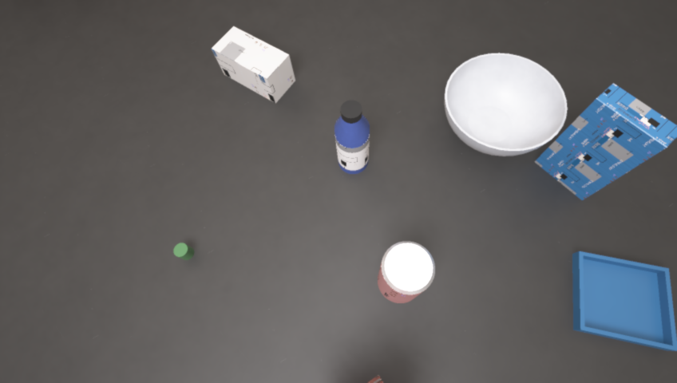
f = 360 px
The cylinder located at (184, 251) — depth? Tell me briefly.

Depth: 22.4 inches.

Estimate the camera's range to the tray located at (623, 301). Tell me briefly.

It's 20.7 inches away.

Where along the depth axis is the surface at (128, 62), counting from the camera? Tell me briefly.

Somewhere near 29.8 inches.

distance the tray located at (623, 301) and the surface at (128, 62)
Tell me briefly.

That's roughly 38.8 inches.

The surface at (323, 382) or the surface at (484, 140): which one is farther away from the camera? Tell me briefly.

The surface at (484, 140) lies farther out.

Distance from the cylinder located at (184, 251) to the box located at (255, 64)? Tell me briefly.

About 13.5 inches, straight-line.

